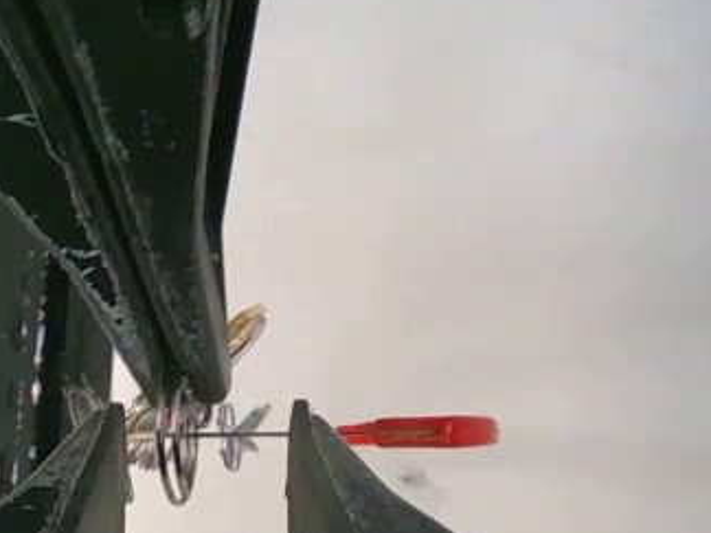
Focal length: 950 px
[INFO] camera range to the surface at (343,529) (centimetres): 9.4
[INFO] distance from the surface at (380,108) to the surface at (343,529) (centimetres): 40.9
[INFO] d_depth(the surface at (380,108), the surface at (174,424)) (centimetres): 33.9
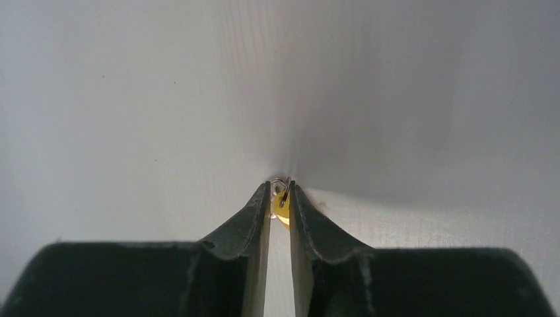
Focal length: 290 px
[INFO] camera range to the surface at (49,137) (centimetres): 26.3
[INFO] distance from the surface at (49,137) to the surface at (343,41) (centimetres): 28.2
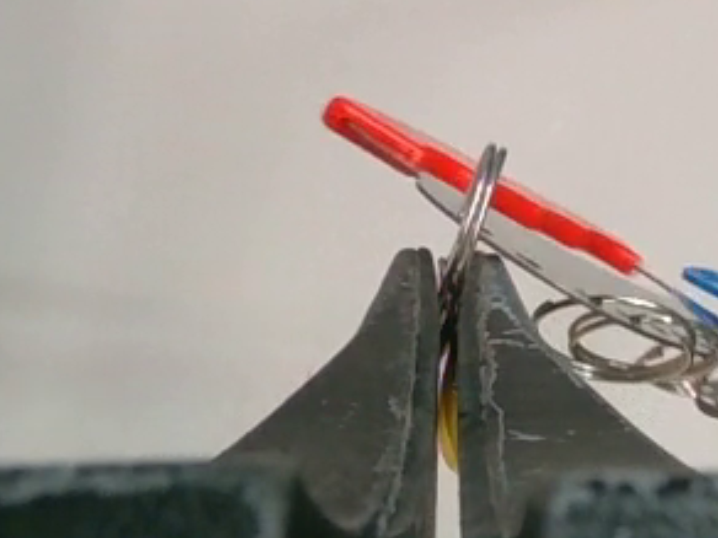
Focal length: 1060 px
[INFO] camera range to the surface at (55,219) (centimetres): 55.2
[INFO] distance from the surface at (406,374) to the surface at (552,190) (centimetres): 39.8
